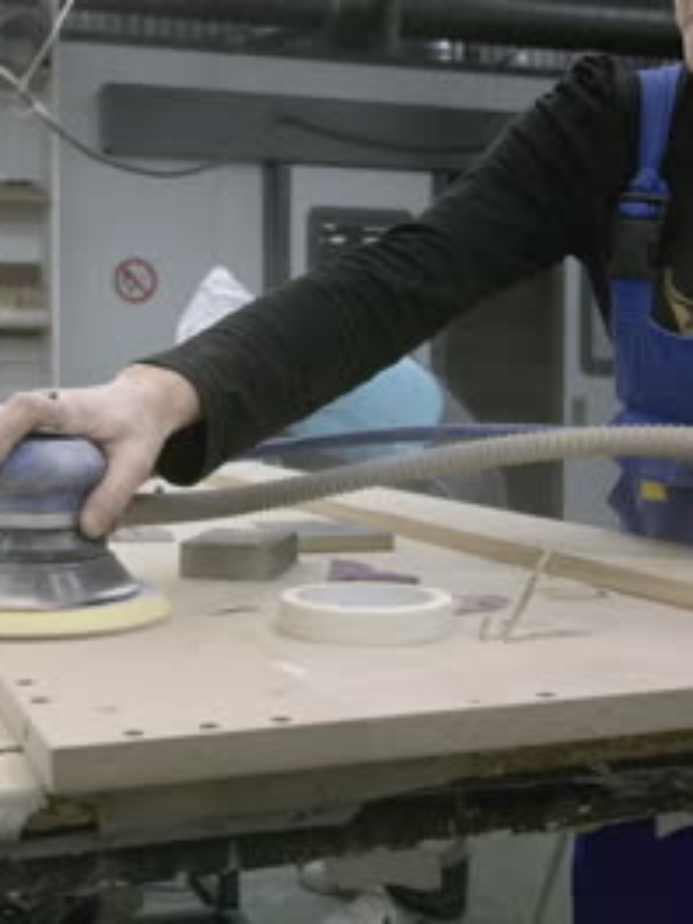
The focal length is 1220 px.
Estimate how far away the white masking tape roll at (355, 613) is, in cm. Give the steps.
Opposite edges: (277, 611), (454, 617)
True size ≈ 10.2 cm
Size in the image = √((454 − 277)² + (617 − 611)²) = 177 px
Depth = focal length × true size ÷ size in the image = 1220 × 10.2 ÷ 177 = 70.3 cm
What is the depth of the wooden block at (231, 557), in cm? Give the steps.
Opposite edges: (179, 554), (298, 554)
True size ≈ 9.3 cm
Size in the image = 298 − 179 = 119 px
Depth = focal length × true size ÷ size in the image = 1220 × 9.3 ÷ 119 = 95.3 cm
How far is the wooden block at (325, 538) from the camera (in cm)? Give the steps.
Opposite edges: (257, 524), (394, 547)
True size ≈ 12.5 cm
Size in the image = √((394 − 257)² + (547 − 524)²) = 139 px
Depth = focal length × true size ÷ size in the image = 1220 × 12.5 ÷ 139 = 109.7 cm
